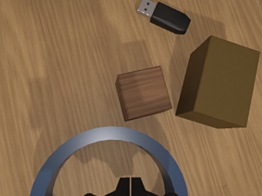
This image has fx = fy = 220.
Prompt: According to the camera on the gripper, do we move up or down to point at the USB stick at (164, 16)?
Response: up

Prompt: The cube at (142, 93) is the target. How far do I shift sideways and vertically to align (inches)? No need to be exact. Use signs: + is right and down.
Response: [0, -2]

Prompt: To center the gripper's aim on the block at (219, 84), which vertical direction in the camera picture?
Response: up

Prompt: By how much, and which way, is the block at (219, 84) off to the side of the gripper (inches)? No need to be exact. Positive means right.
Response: 2

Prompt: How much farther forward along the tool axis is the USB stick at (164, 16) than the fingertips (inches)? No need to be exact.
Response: 2

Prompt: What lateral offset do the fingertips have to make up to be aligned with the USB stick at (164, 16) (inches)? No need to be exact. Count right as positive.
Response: 1

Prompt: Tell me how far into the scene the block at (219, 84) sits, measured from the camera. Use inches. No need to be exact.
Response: 5

